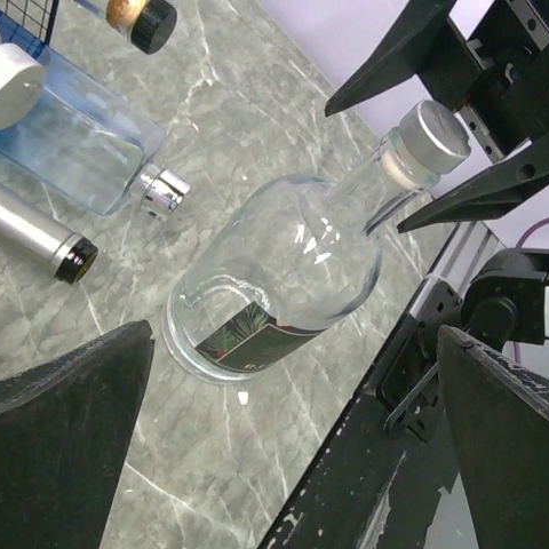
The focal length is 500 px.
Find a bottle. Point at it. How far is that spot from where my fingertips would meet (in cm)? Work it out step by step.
Where the fingertips would meet: at (292, 335), depth ≈ 14.9 cm
Bottle: at (283, 275), depth ≈ 26.7 cm
Forward = object depth - fingertip depth = 26.7 - 14.9 = 11.8 cm
Right of the fingertips ≈ -1.0 cm
Down from the fingertips ≈ -1.9 cm
Straight-line distance = sqrt(forward^2 + right^2 + down^2) = sqrt(11.8^2 + (-1.0)^2 + (-1.9)^2) = 12.0 cm
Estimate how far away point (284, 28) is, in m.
0.694
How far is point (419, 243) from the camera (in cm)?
61.0
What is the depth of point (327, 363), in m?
0.434
